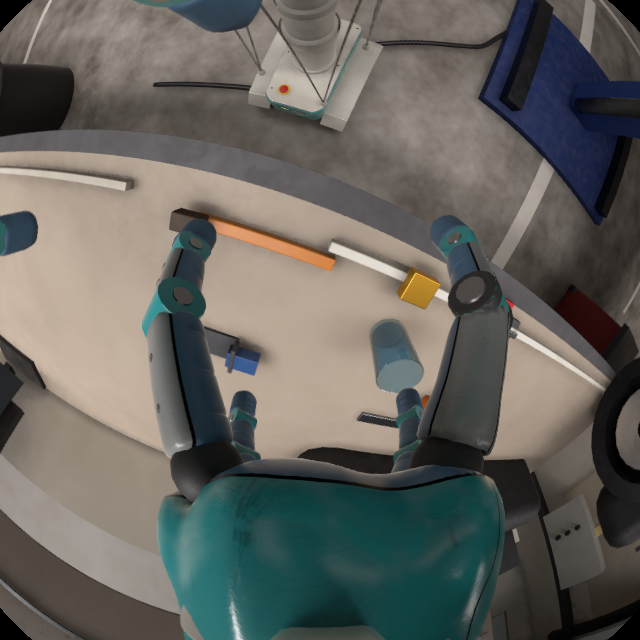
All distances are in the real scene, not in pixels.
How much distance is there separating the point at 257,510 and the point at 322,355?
42.4 cm

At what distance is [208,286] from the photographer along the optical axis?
37.5 cm

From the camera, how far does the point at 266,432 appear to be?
1.960 ft

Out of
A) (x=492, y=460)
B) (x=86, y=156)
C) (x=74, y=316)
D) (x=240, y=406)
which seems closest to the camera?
(x=240, y=406)

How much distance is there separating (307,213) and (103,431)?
1.037 m

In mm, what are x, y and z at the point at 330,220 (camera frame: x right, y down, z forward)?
(14, -129, 319)

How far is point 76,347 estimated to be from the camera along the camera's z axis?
47.1cm

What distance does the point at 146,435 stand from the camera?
684 millimetres

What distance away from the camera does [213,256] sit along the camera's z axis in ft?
1.141

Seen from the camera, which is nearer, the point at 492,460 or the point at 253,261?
the point at 253,261

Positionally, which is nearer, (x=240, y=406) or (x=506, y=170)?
(x=240, y=406)

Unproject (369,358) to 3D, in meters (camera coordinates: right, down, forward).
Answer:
(0.087, 0.068, 0.449)

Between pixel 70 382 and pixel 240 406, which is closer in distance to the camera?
pixel 240 406

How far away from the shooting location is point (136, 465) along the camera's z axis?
0.651 metres

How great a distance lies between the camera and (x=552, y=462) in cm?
236.3

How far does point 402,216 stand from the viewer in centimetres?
31.2

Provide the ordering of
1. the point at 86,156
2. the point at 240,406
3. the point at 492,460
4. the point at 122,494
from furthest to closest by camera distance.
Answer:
the point at 492,460
the point at 122,494
the point at 86,156
the point at 240,406

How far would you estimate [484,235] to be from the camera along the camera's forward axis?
1.207 meters

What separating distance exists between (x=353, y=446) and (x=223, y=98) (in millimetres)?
1509

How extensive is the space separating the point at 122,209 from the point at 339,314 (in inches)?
15.36

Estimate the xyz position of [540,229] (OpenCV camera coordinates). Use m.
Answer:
(1.376, -0.565, 1.136)

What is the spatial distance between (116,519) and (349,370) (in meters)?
0.891

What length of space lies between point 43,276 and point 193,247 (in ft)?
2.206
